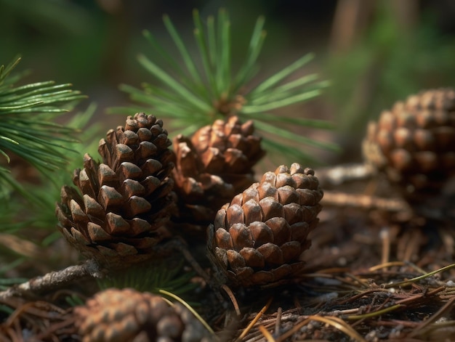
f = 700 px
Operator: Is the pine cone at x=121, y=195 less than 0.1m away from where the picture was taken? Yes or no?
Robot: no
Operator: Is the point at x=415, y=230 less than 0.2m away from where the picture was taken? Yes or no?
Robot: no
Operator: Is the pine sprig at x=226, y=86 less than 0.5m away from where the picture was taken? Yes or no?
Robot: yes
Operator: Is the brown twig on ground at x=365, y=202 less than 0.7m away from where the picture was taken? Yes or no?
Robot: yes
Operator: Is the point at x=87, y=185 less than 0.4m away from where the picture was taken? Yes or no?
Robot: yes
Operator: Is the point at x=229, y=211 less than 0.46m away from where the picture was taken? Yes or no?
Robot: yes
